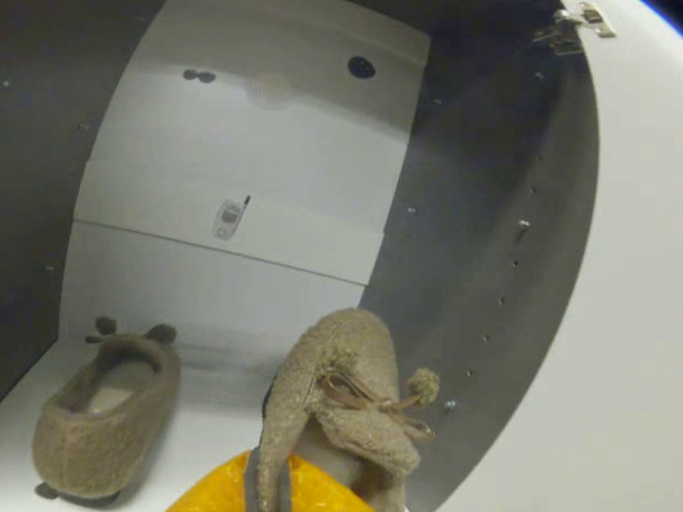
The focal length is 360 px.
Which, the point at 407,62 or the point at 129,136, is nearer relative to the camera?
the point at 129,136

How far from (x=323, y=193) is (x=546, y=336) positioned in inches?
11.34

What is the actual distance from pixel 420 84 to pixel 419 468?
50.0cm

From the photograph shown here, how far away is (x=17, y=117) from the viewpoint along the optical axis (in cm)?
13.8

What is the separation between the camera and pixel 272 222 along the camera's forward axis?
38.4 centimetres

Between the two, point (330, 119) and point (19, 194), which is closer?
point (19, 194)

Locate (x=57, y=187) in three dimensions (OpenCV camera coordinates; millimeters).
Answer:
(-234, -80, 239)

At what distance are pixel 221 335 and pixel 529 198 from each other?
0.339 meters

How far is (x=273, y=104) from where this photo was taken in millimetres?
372

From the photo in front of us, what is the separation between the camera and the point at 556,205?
0.211 m

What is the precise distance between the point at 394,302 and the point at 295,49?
35.5 cm

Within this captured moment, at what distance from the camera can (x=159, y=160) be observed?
0.332 meters

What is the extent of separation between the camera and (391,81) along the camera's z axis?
0.424 metres

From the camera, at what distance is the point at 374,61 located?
41.4 cm

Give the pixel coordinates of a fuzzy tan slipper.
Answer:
[337,396]

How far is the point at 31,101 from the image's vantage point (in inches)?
5.81

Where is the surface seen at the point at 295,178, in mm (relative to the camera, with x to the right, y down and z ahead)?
(-47, -98, 390)

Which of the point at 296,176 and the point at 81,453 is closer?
the point at 81,453
